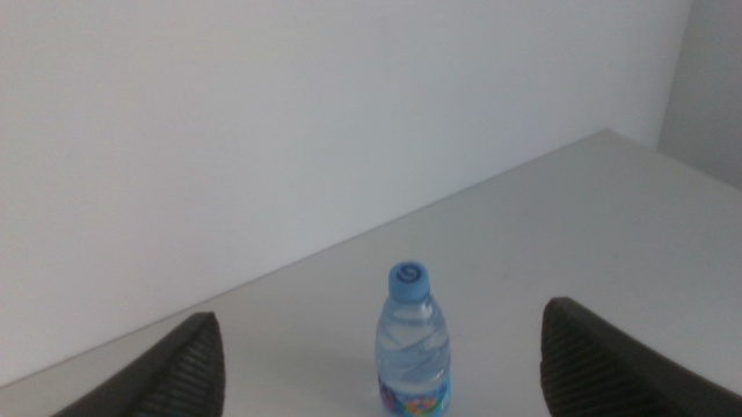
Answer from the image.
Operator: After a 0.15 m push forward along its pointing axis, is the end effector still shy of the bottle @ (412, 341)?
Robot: Yes
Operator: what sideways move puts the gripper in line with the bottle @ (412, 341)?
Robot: Looks like 2.8 cm right.
